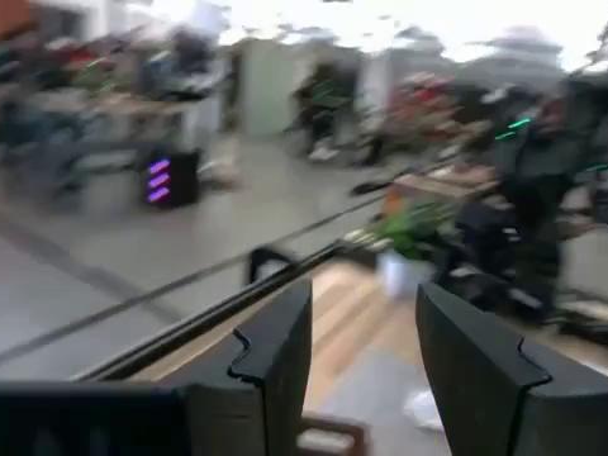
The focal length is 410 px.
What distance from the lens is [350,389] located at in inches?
18.93

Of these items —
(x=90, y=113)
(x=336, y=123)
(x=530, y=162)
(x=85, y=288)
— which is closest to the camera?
(x=530, y=162)

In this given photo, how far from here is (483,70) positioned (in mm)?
4099

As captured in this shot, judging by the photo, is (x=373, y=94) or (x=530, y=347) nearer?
(x=530, y=347)

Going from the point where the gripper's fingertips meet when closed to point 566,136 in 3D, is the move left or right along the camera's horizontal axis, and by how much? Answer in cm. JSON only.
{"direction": "right", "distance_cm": 33.7}

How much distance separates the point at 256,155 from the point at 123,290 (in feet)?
11.294

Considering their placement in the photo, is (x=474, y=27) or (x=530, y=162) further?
(x=474, y=27)

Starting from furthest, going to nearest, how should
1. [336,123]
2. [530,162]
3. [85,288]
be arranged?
[336,123], [85,288], [530,162]

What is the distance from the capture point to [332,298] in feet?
2.341

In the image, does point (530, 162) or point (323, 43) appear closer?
point (530, 162)

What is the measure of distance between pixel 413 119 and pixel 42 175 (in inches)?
150.29

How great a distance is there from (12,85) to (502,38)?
4.709 m

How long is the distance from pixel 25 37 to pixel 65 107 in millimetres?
893

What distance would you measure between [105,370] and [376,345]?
342 millimetres

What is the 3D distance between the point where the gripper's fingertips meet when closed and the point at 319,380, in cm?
42.0

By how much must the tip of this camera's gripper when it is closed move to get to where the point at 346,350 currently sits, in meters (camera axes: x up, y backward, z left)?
(-0.149, -0.454, -0.041)

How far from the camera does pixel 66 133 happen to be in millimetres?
3931

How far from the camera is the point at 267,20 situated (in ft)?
16.167

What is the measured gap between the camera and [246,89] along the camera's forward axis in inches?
207.20

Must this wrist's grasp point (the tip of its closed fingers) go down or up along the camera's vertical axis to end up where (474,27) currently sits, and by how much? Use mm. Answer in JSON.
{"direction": "up", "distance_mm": 2065}

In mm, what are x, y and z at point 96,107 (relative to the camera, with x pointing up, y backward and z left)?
(1123, -3955, 1911)

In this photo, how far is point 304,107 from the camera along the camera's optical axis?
17.193ft

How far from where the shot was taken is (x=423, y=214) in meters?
0.741

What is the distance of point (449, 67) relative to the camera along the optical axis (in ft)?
14.028

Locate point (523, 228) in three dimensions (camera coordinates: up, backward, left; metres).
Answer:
(-0.001, -0.475, -0.266)

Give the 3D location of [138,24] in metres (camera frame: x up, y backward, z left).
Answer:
(2.014, -4.191, 1.627)

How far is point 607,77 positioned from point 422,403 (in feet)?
1.704
